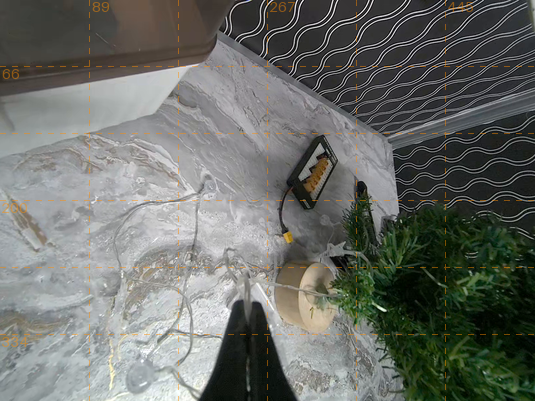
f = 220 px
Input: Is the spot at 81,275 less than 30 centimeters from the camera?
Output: yes
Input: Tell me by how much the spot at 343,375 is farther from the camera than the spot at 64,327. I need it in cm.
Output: 25.6 centimeters
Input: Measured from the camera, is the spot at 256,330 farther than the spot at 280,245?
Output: no
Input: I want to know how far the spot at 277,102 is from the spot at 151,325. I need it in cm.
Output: 38.3 centimeters
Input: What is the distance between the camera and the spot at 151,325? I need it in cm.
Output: 24.4 centimeters
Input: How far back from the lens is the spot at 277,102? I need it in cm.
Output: 42.3 centimeters
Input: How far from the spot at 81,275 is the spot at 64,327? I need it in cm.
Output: 4.3 centimeters
